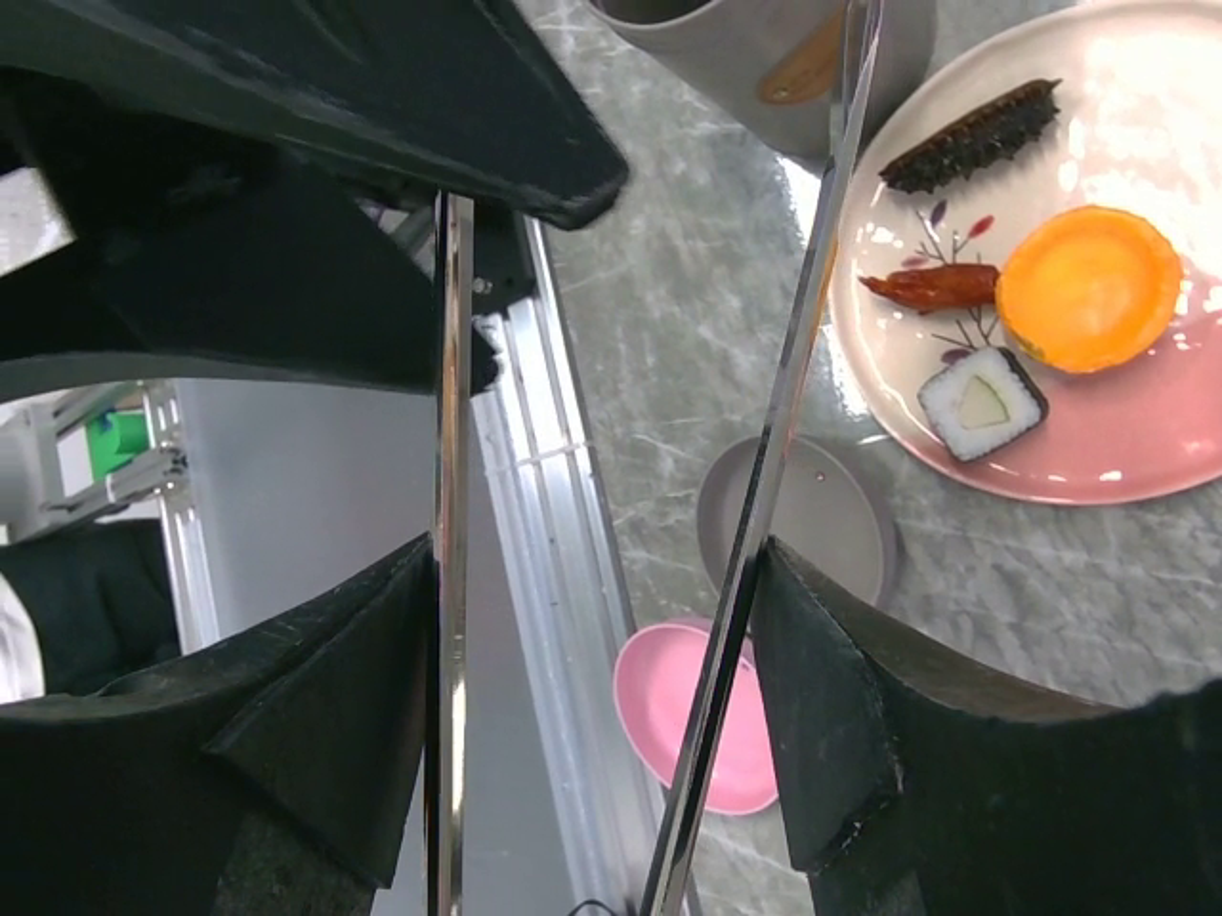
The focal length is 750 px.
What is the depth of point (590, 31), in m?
0.466
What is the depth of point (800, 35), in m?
0.281
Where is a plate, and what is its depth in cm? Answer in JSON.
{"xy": [1131, 434], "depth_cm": 30.9}
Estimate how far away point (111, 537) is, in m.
0.937
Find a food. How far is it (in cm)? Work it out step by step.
Pixel: (982, 401)
Edge pixels: (958, 361), (1007, 443)
Size in pixels = √((1007 - 958)² + (443 - 361)²) = 96 px
True size ≈ 4.1 cm
Depth = focal length · true size / size in pixels = 750 · 4.1 / 96 = 32.0 cm
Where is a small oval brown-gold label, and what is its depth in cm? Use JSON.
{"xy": [804, 75], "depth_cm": 30.4}
